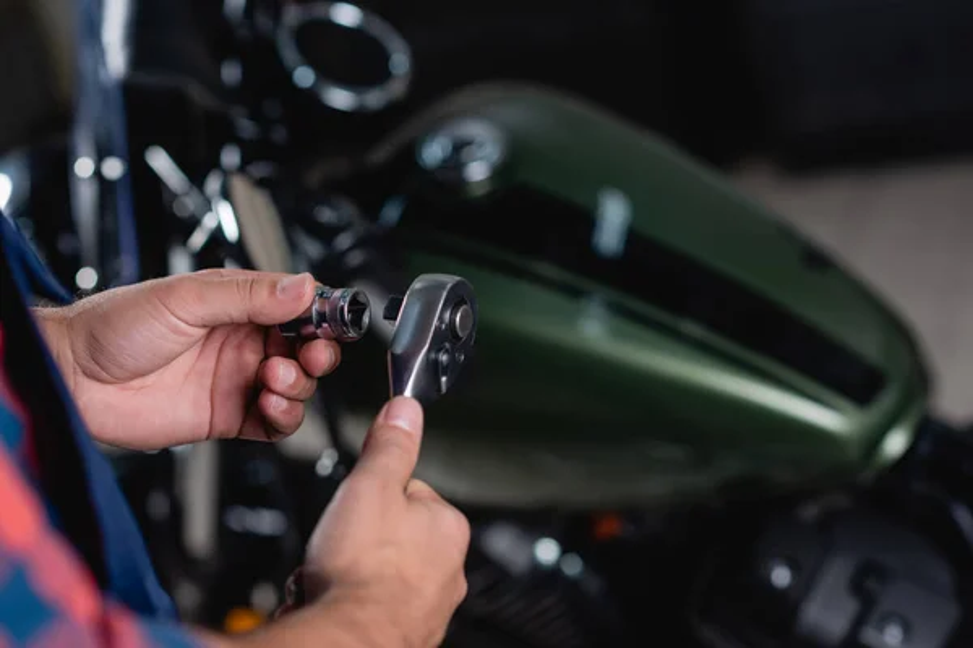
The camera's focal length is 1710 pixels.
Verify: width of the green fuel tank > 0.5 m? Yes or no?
No.

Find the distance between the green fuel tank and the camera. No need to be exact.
1.3 m.

